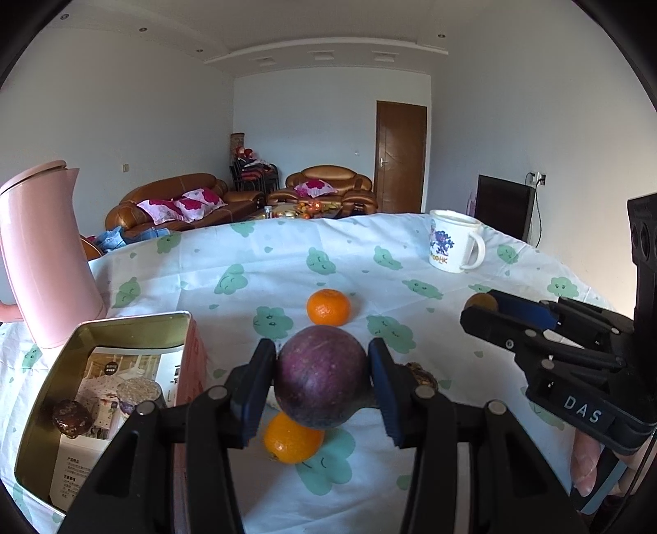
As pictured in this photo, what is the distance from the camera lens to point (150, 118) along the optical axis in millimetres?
2025

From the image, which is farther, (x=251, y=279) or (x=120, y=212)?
(x=120, y=212)

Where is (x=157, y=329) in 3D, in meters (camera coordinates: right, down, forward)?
(-0.161, 0.047, 0.206)

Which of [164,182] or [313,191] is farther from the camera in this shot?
[313,191]

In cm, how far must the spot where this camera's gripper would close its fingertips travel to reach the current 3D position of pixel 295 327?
14.3

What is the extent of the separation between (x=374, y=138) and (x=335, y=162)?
2.697ft

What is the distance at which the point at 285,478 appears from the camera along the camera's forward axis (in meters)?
0.123

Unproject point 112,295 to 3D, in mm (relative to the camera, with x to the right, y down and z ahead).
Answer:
(-330, 22, 295)

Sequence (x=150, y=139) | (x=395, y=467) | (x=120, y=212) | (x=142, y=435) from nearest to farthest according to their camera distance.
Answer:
(x=142, y=435), (x=395, y=467), (x=120, y=212), (x=150, y=139)

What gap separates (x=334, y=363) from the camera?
9.7 centimetres

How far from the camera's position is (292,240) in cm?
42.0

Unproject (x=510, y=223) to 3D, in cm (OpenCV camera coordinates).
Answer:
(124.5, -37.9, 128.2)

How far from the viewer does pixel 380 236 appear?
0.461 m

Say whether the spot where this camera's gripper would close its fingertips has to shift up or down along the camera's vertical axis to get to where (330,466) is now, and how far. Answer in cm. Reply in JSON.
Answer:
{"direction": "down", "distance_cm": 8.7}

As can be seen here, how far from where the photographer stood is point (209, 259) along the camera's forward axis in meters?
0.368

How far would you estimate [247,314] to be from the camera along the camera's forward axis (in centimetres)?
28.9

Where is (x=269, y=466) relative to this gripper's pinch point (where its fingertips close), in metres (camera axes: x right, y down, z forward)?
(-0.034, 0.088, 0.000)

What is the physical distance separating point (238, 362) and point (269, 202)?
3.443 meters

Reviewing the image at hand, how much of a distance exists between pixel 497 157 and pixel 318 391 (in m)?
2.678

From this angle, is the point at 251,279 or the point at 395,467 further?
the point at 251,279

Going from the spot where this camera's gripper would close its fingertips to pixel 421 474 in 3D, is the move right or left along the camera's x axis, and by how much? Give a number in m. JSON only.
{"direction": "right", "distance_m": 0.025}

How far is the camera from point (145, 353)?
208 mm

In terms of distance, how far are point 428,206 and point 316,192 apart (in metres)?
2.046

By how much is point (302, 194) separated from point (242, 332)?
3.392 m

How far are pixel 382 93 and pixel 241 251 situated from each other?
445.6cm

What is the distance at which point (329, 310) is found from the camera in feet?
0.843

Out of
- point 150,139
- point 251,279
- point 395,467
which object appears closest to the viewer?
point 395,467
